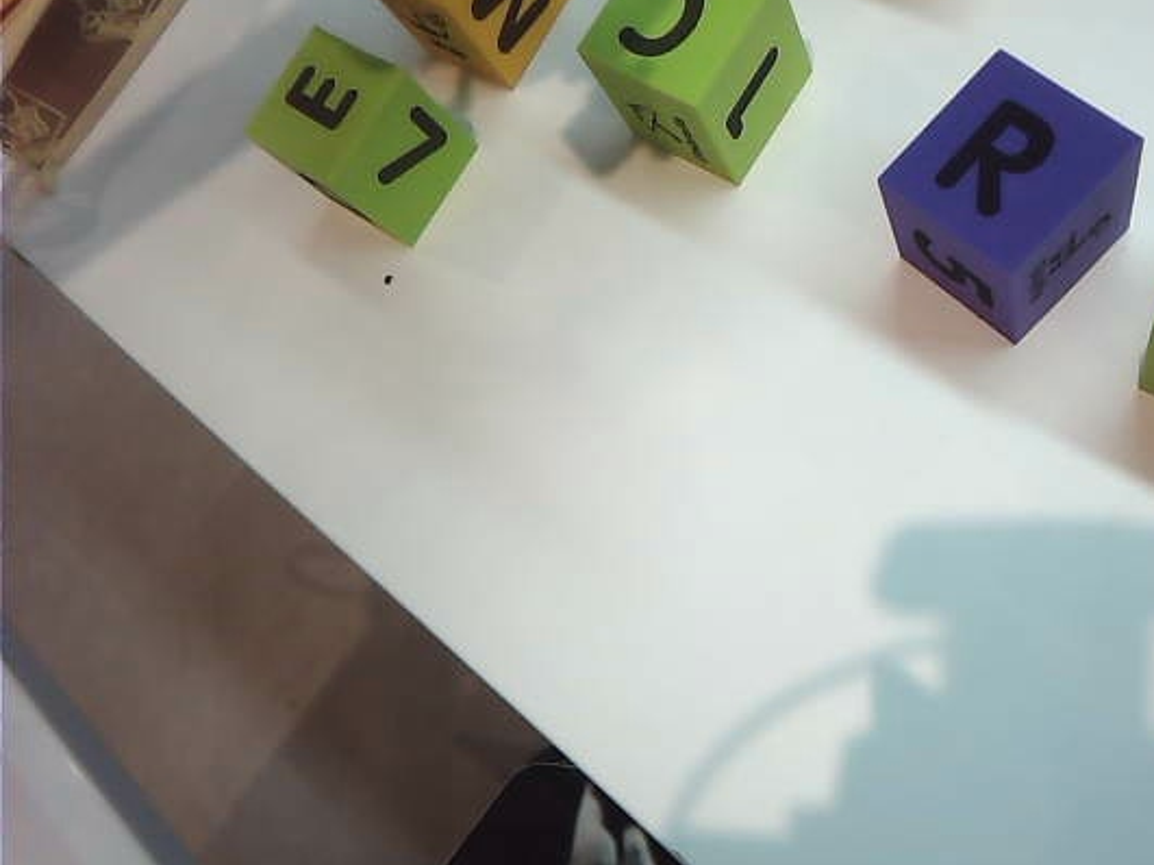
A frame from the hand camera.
> If a reach ended at the green cube at (344, 118) instead of the purple cube at (1011, 192), which way must the arm go to fix it, right or left?
1) left
2) right
2
> Is it wrong to say the purple cube at (1011, 192) isn't to the right of the green cube at (344, 118)?
1) yes
2) no
1
